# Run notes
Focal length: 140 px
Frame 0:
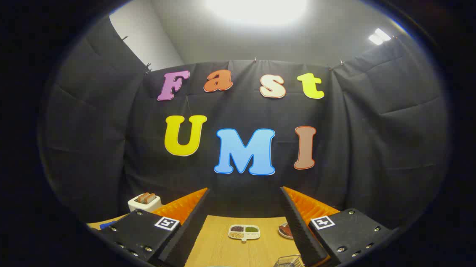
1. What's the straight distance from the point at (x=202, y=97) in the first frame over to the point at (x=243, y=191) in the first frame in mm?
Around 729 mm.
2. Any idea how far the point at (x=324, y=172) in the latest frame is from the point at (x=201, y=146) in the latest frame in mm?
Around 789 mm.
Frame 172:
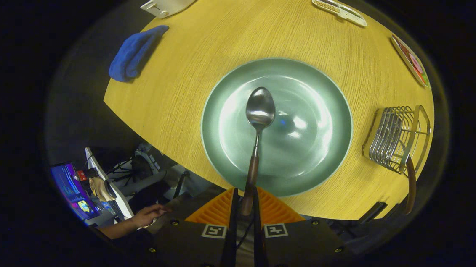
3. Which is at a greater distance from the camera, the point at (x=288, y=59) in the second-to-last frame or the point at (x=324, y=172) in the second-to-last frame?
The point at (x=288, y=59) in the second-to-last frame.
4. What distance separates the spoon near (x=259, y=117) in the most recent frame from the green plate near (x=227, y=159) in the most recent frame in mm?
Around 84 mm.
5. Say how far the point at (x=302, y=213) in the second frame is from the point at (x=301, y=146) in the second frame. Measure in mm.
Around 149 mm.
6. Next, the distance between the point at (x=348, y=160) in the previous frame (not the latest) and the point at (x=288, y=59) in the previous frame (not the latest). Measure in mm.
Around 1877 mm.
